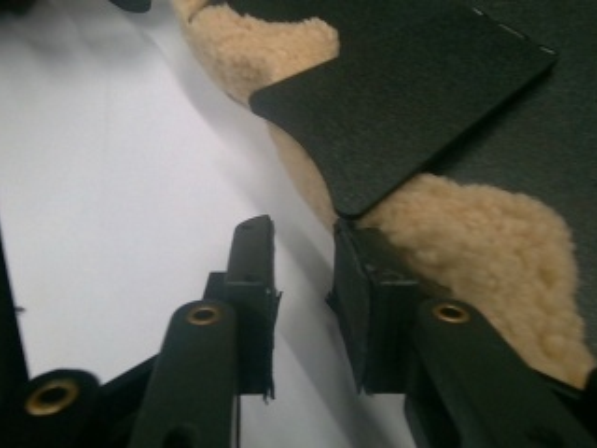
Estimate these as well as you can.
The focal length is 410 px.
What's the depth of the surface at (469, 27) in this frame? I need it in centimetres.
15.8 cm
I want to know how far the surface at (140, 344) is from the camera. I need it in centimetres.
12.3 cm
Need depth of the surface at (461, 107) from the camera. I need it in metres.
0.122 m
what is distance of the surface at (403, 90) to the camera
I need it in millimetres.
130 mm
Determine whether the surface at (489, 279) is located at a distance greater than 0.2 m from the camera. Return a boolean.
false
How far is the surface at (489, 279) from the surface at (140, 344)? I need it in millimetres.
99 mm
